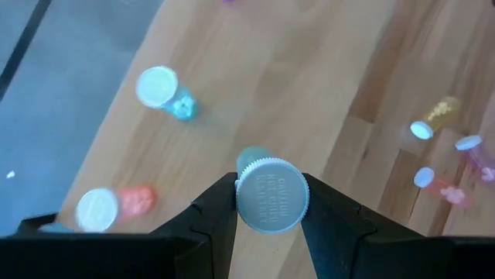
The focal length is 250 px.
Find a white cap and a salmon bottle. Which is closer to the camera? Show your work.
White cap: pixel (270, 196), depth: about 8.9 cm
Salmon bottle: pixel (101, 209), depth: about 15.5 cm
Depths: 8.9 < 15.5
Closer to the camera: white cap
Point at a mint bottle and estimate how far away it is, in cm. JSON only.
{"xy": [159, 88], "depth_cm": 16.0}
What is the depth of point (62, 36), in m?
1.316
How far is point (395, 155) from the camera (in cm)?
34.2
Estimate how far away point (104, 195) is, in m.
0.156
